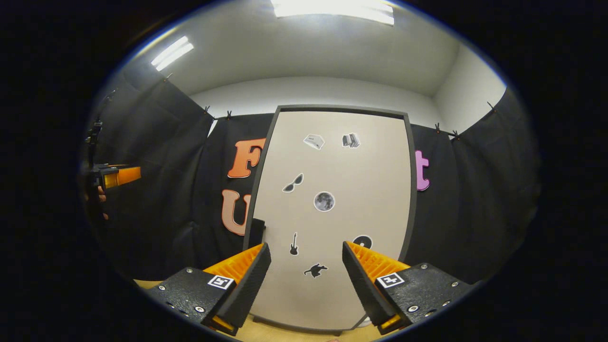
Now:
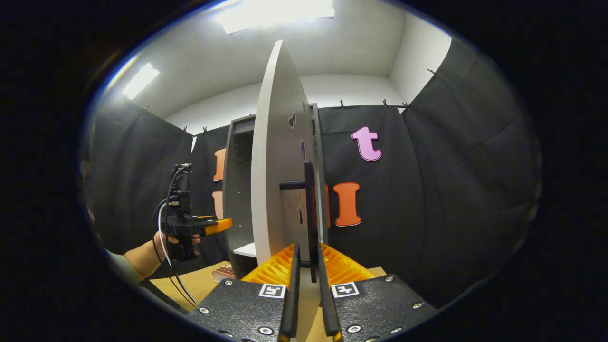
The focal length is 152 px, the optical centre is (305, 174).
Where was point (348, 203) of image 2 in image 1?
hidden
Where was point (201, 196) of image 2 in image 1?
[209, 192]
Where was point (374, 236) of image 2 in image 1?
hidden
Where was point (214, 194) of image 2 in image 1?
[225, 192]
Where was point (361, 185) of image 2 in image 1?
hidden
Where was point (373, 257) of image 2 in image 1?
hidden
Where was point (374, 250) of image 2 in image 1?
hidden
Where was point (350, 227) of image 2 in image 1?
hidden
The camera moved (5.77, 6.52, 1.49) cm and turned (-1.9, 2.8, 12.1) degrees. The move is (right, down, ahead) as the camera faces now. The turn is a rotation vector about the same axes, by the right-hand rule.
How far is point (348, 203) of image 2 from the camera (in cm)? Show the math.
Same point in image 1: hidden, so can't triangulate
Estimated depth ~ 59.8 cm
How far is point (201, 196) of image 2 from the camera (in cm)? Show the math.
Same point in image 1: (209, 192)
Lens distortion: too large to triangulate
Estimated depth ~ 86.7 cm
